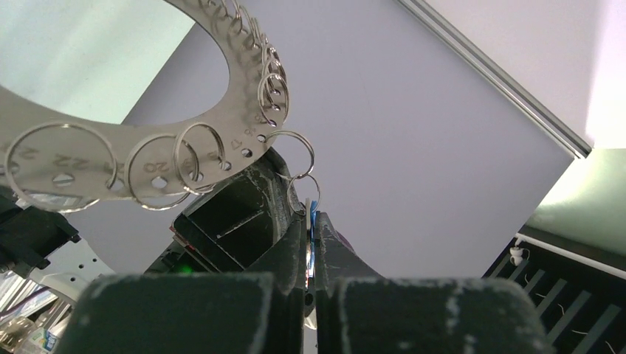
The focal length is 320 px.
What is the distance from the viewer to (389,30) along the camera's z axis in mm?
757

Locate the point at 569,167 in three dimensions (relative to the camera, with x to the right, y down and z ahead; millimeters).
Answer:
(669, -27, 827)

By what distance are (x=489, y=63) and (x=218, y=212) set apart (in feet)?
2.628

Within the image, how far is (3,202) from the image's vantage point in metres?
0.438

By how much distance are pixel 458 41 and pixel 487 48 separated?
6.8cm

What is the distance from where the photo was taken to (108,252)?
0.744 meters

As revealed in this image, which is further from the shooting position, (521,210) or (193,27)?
(521,210)

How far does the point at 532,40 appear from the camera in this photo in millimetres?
627

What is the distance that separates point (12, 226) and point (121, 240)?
35.7cm

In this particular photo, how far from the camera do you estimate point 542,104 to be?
30.67 inches

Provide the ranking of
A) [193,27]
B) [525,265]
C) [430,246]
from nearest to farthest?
[193,27], [430,246], [525,265]

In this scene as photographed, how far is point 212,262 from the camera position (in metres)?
0.191

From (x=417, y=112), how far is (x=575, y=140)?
41.4 centimetres

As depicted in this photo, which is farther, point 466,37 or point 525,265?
point 525,265

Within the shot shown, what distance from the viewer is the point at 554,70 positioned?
0.657 meters

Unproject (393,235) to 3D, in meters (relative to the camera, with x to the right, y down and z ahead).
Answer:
(0.198, 0.148, 0.802)

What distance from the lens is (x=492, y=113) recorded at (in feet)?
2.610
